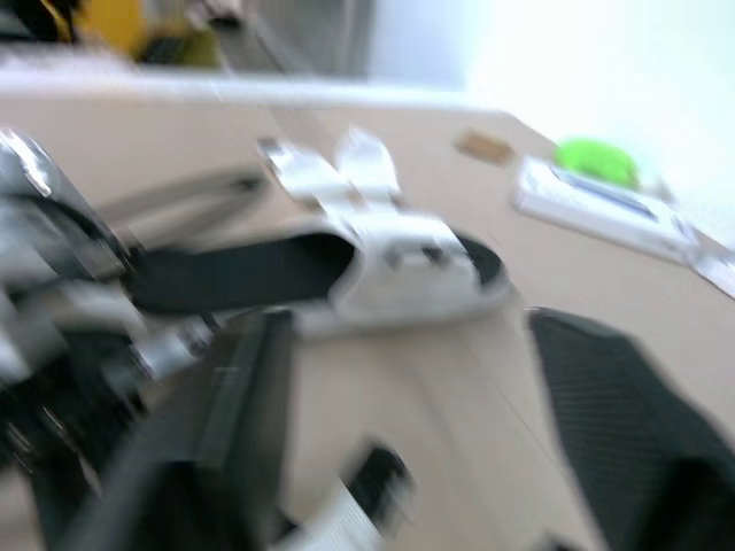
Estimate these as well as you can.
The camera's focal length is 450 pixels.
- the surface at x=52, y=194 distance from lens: 16.9 cm.
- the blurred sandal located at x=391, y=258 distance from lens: 25.8 cm.
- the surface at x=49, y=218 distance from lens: 16.8 cm.
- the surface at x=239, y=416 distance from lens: 6.0 cm.
